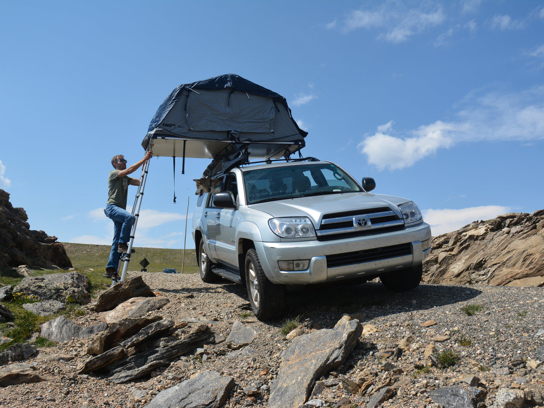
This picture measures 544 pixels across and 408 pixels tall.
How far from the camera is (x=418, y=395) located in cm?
352

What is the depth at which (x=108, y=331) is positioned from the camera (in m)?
5.50

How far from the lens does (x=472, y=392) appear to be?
3.32m

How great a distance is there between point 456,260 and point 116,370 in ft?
30.4

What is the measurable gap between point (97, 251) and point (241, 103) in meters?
50.4

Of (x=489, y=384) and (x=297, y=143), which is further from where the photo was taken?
(x=297, y=143)

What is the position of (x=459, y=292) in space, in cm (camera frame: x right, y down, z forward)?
(262, 123, 606)

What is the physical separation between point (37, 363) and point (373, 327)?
4096 millimetres

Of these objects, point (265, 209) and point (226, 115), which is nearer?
point (265, 209)

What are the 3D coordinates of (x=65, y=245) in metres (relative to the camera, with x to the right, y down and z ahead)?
(-25.11, 5.10, 53.04)

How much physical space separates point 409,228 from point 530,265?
4802 mm

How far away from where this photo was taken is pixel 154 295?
8.12m

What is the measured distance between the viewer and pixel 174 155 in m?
10.7

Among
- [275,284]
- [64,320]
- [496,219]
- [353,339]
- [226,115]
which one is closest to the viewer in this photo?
[353,339]

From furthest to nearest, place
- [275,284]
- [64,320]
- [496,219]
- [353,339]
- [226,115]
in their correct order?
[496,219]
[226,115]
[64,320]
[275,284]
[353,339]

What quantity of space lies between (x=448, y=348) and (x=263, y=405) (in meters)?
1.83

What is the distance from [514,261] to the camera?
9.51 meters

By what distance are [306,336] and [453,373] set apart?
1500 mm

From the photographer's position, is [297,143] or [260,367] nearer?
[260,367]

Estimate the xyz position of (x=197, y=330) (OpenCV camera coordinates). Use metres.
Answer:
(-0.93, 1.58, 5.44)

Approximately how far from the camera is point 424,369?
384 centimetres

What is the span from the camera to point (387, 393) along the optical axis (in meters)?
3.59

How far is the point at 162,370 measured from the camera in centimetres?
499
